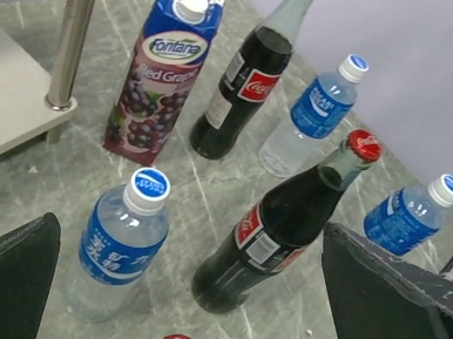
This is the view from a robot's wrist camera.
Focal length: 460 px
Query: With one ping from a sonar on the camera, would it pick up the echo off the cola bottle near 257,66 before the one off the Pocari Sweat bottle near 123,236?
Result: no
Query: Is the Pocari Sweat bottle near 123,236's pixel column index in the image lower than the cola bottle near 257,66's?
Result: yes
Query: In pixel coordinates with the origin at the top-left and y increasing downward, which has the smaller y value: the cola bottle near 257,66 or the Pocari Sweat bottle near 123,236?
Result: the cola bottle
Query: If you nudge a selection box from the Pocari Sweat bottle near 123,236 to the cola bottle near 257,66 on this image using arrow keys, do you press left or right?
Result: right
